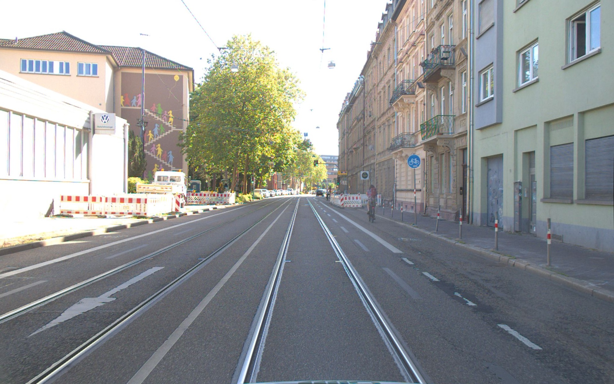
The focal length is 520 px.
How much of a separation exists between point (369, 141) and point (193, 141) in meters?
19.8

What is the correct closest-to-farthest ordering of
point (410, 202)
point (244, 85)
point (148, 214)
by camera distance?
point (148, 214)
point (410, 202)
point (244, 85)

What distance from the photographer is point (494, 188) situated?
70.3 ft

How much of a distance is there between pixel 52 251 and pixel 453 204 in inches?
754

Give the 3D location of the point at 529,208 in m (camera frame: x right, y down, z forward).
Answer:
(7.69, 0.67, 18.24)

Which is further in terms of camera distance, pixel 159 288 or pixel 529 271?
pixel 529 271

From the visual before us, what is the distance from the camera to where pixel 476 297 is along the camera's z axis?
25.9ft

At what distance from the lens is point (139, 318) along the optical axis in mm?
6173

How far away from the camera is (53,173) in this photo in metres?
25.7

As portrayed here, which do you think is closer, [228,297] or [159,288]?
[228,297]

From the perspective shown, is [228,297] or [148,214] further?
[148,214]

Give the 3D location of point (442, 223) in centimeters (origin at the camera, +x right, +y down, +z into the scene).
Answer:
(595, 151, 2358)

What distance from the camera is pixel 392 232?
19586mm

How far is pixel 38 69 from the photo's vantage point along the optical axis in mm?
53897

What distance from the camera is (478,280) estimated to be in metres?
9.27

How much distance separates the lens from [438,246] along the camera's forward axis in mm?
15294

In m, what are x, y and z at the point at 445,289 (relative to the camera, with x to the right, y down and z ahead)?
(2.17, 1.56, 8.40)

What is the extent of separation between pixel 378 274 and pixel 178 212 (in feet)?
80.2

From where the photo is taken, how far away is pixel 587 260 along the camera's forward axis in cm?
1136

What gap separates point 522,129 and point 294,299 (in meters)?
13.7

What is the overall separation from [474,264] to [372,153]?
1777 inches

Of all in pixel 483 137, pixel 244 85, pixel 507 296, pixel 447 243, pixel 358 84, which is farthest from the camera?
pixel 358 84

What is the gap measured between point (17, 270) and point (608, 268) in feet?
37.3
